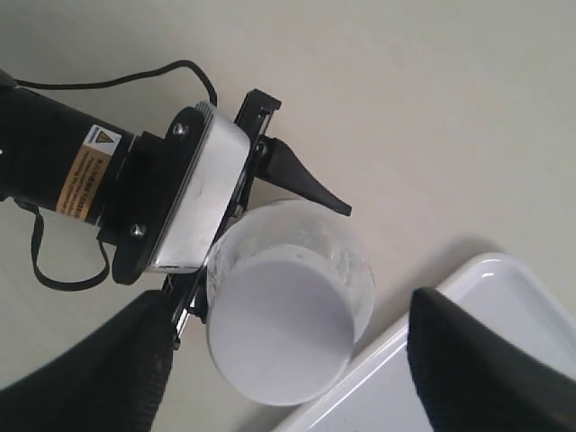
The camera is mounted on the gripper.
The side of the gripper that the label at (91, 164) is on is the left.
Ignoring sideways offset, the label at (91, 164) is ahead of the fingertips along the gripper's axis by 13.0 cm.
